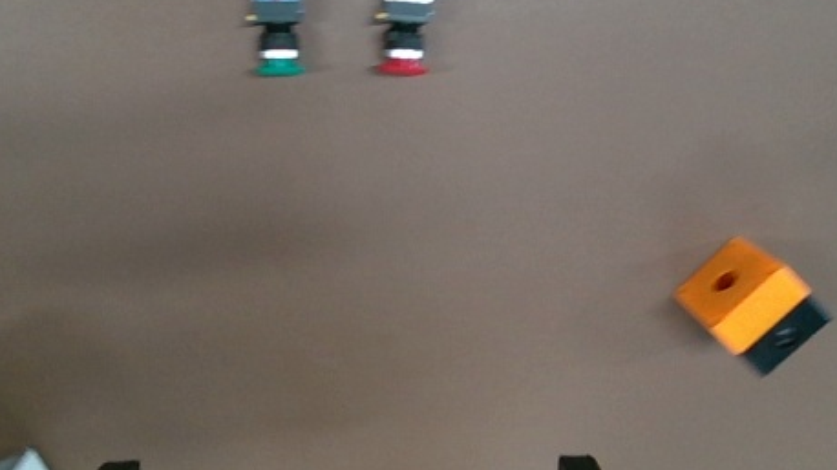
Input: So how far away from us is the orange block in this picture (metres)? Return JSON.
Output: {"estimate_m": 0.543}
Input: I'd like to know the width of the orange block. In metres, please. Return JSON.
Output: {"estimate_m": 0.096}
